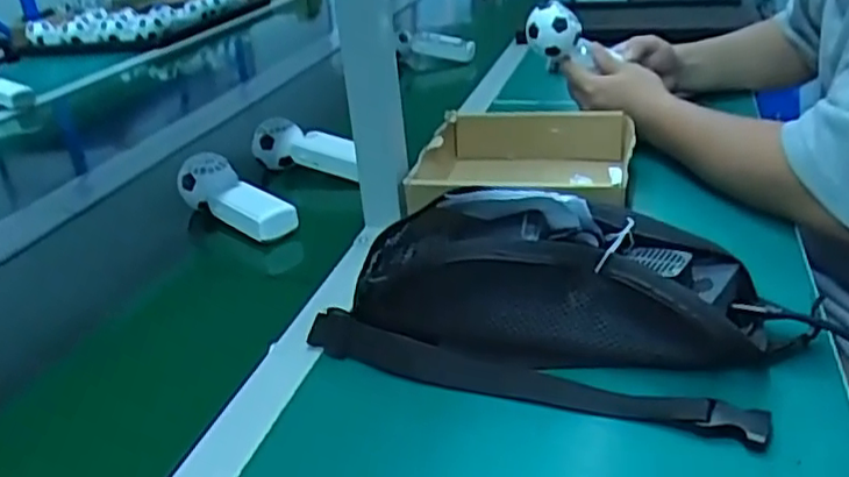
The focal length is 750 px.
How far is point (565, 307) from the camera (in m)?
0.481
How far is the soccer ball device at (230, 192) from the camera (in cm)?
77.0
